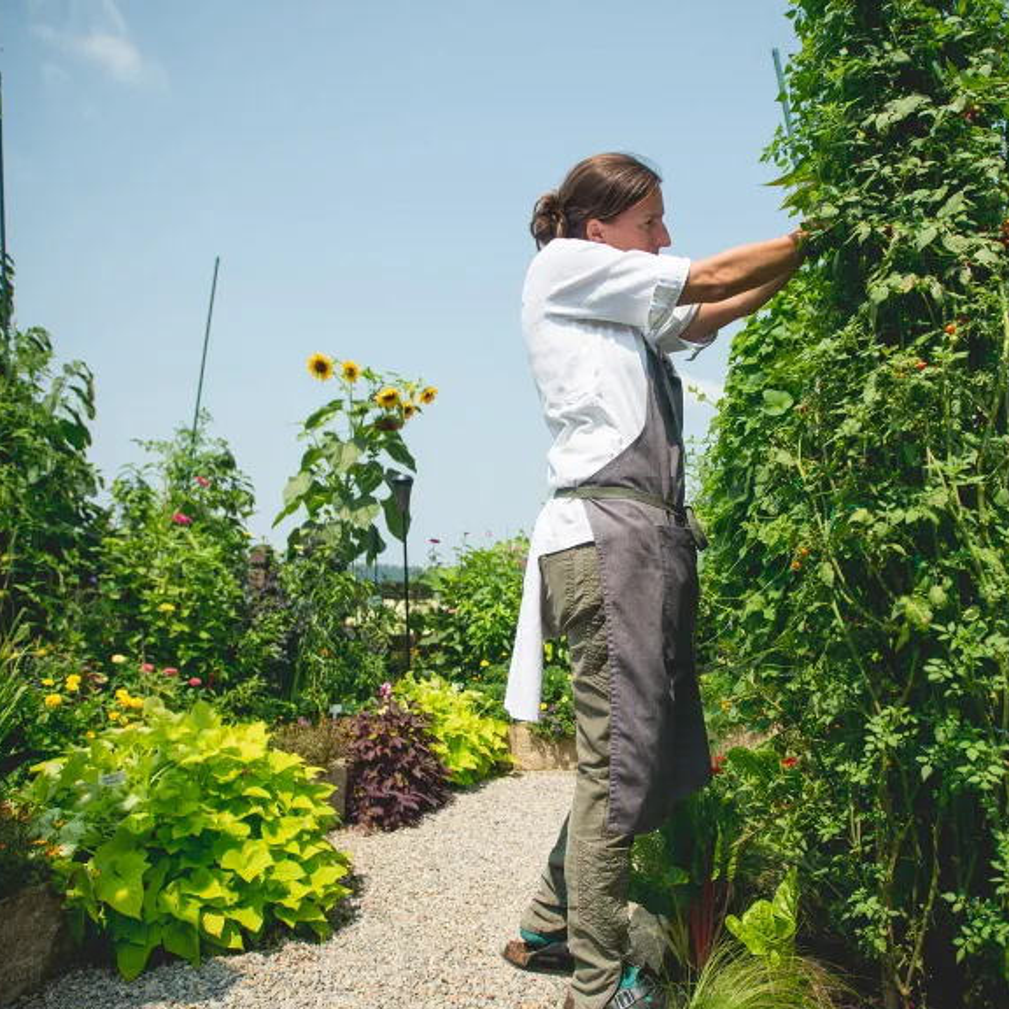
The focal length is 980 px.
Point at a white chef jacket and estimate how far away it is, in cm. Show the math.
Pixel: (587, 395)
Opposite edges: (517, 717), (619, 251)
Size in the image = √((619 - 517)² + (717 - 251)²) = 477 px
Real size ≈ 95.4 cm
Distance = focal length × real size / size in the image = 980 × 95.4 / 477 = 196.0 cm
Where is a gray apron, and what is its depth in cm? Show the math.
Pixel: (649, 613)
Opposite edges: (649, 344), (656, 827)
Size in the image = √((656 - 649)² + (827 - 344)²) = 483 px
Real size ≈ 94.4 cm
Distance = focal length × real size / size in the image = 980 × 94.4 / 483 = 191.5 cm
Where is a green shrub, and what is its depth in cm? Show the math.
Pixel: (186, 836)
Opposite edges: (32, 801), (344, 864)
Size in the image = √((344 - 32)² + (864 - 801)²) = 318 px
Real size ≈ 72.7 cm
Distance = focal length × real size / size in the image = 980 × 72.7 / 318 = 224.0 cm
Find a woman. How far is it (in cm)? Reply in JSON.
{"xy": [615, 552], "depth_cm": 189.0}
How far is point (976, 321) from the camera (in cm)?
169.6
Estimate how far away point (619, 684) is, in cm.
187.8
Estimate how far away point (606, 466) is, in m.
1.937
